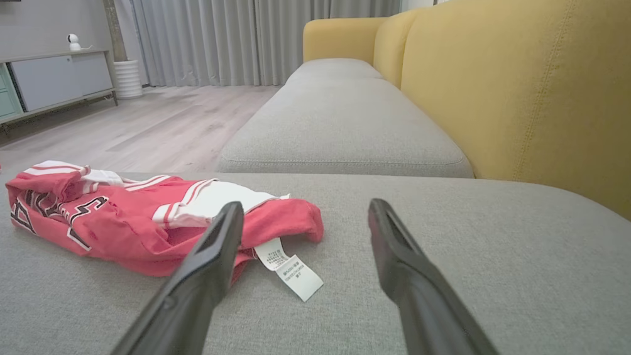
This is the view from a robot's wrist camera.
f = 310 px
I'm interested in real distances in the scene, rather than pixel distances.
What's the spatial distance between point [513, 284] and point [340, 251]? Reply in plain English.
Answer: Measured in 3D, the distance from point [513, 284] to point [340, 251] is 14.4 centimeters.
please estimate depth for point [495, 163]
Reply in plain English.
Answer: Seen from the camera, point [495, 163] lies at a depth of 61.1 centimeters.
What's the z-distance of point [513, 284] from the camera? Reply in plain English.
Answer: Point [513, 284] is at a depth of 25.7 centimeters.
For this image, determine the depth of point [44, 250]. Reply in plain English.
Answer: The camera is separated from point [44, 250] by 28.6 centimeters.
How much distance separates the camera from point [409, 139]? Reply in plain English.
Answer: Measured from the camera, point [409, 139] is 68.2 centimeters away.
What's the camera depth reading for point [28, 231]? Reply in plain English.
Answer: The camera depth at point [28, 231] is 31.4 centimeters.
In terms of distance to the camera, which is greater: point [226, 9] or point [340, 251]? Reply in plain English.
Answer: Depth comparison of point [226, 9] and point [340, 251]: the farther is point [226, 9].
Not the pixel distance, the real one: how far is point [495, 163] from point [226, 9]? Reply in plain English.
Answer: The straight-line distance between point [495, 163] and point [226, 9] is 364.8 centimeters.
